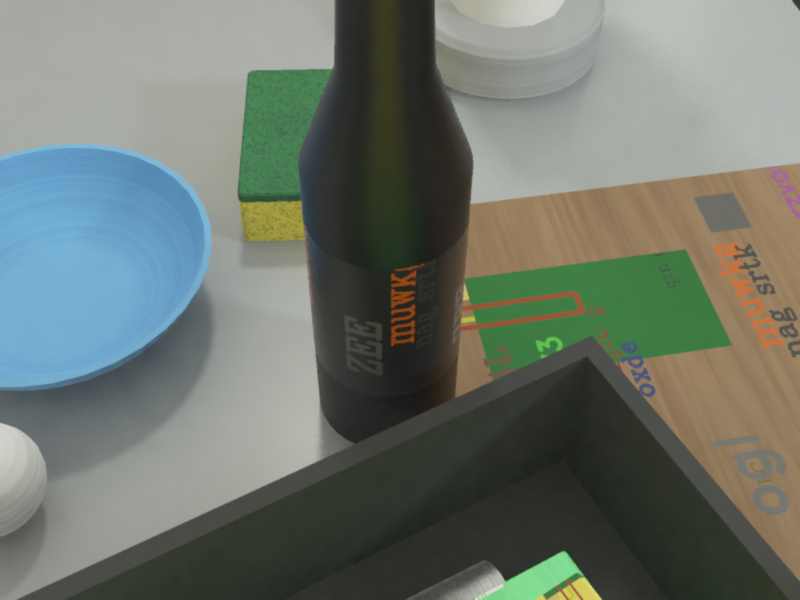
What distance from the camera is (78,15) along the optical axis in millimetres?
648

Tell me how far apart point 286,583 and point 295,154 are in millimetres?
217

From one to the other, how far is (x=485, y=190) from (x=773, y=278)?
0.15m

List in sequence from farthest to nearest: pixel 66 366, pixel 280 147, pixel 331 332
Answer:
pixel 280 147 → pixel 66 366 → pixel 331 332

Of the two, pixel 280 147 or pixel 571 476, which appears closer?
pixel 571 476

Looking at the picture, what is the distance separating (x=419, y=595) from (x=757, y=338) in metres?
0.21

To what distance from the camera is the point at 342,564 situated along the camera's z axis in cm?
40.4

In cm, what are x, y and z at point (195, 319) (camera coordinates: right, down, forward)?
(-9.6, 0.9, 49.3)

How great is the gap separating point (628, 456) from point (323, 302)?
12.5 cm

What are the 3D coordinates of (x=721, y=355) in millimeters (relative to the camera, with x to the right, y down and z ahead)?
(147, 25, 479)

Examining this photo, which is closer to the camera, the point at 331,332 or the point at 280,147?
the point at 331,332

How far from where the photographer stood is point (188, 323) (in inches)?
19.36

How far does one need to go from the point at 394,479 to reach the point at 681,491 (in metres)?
0.10

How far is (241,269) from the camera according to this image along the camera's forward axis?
1.686 ft

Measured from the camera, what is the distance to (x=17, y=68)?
614 millimetres

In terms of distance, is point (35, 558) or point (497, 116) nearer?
point (35, 558)

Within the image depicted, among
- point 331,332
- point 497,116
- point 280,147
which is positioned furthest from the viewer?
point 497,116

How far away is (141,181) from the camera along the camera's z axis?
0.52 metres

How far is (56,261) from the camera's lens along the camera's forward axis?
51.1 centimetres

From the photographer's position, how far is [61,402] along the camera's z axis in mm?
463

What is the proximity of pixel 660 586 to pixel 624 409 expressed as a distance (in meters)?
0.08

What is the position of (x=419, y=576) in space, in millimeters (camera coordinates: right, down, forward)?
(8, 107, 406)

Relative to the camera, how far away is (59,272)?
50.6cm
